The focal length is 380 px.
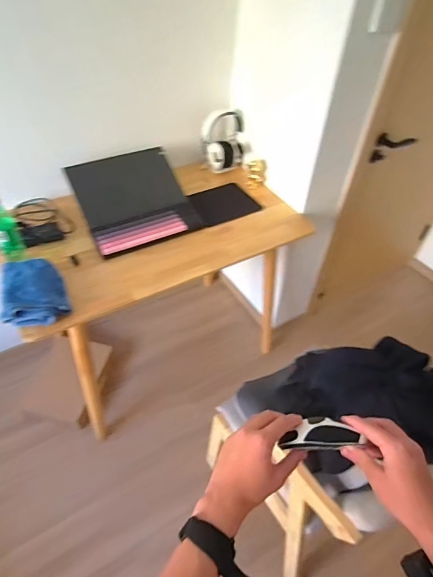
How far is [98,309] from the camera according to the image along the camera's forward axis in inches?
43.49

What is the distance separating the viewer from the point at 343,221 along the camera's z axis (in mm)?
1775

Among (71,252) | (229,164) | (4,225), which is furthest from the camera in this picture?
(229,164)

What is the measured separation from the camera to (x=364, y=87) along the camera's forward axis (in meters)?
1.17

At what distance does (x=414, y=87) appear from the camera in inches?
62.81

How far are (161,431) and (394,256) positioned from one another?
5.095ft

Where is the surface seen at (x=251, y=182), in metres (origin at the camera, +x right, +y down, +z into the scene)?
(0.142, -0.432, 1.564)

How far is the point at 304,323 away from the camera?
6.674ft

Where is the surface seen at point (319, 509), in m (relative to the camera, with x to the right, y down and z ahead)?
(0.227, 0.486, 0.841)

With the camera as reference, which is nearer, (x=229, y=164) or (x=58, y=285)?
(x=58, y=285)

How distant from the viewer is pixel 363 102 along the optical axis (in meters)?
1.21

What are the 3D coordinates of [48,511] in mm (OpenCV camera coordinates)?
(-694, 920, 1580)

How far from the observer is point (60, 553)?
1.54m

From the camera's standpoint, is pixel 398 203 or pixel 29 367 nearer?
pixel 29 367

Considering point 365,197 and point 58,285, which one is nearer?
point 58,285

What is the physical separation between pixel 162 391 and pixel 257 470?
1660 mm

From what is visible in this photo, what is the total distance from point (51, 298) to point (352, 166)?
1119 mm

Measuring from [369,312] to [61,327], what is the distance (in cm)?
156.4

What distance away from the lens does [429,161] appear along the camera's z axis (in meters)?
1.88

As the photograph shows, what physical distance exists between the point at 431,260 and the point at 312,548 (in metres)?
1.83

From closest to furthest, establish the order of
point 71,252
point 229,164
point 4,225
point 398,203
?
point 4,225
point 71,252
point 229,164
point 398,203

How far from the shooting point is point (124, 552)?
5.616 ft

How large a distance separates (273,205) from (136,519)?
1.57 metres
